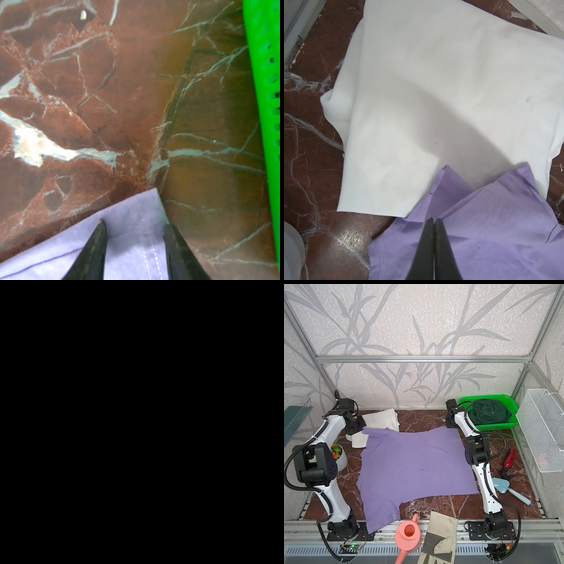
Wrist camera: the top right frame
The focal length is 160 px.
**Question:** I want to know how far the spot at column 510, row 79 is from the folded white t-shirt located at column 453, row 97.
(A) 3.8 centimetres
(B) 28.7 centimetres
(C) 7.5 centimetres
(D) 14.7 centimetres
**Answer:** C

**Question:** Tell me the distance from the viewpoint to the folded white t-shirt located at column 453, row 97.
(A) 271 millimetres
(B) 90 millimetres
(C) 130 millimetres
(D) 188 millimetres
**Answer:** D

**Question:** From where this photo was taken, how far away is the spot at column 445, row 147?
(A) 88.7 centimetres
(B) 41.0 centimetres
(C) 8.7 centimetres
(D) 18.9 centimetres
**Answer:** D

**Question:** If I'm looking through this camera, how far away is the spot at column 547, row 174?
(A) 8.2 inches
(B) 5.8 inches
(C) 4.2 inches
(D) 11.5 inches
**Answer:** A

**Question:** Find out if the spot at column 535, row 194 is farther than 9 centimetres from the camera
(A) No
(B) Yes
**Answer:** B

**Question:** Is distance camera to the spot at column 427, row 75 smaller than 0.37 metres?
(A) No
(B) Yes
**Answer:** B

